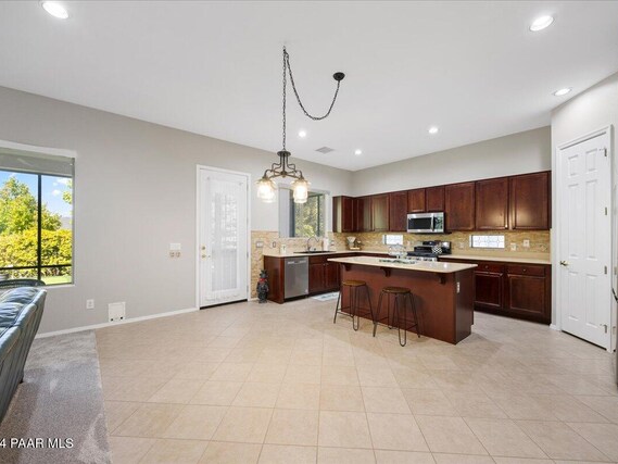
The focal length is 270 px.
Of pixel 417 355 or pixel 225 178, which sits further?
pixel 225 178

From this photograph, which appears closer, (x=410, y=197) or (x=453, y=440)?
(x=453, y=440)

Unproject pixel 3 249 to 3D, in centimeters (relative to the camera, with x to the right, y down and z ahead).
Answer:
(-381, 22, 348)

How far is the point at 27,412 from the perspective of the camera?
2.02m

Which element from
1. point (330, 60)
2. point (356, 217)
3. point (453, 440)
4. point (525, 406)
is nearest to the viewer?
point (453, 440)

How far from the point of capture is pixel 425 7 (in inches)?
82.4

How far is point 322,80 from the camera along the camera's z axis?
308cm

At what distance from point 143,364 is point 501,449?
302 cm

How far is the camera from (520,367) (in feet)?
8.65

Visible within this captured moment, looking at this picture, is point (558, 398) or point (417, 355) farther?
point (417, 355)

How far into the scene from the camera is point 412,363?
2.74 m

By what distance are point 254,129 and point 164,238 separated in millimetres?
2269

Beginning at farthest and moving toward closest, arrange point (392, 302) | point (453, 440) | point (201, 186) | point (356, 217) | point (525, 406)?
point (356, 217) → point (201, 186) → point (392, 302) → point (525, 406) → point (453, 440)

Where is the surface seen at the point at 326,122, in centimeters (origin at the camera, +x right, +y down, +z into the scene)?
(27, -170, 424)

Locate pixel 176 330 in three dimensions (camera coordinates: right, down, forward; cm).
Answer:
(-178, 133, 372)

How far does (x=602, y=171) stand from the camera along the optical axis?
3090mm

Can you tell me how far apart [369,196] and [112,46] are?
18.1ft

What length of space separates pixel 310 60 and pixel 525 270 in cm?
416

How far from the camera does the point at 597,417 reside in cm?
191

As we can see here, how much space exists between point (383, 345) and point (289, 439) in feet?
5.82

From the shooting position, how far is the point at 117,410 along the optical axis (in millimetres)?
2050

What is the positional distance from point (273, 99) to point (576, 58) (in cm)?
321

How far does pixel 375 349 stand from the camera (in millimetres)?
3090
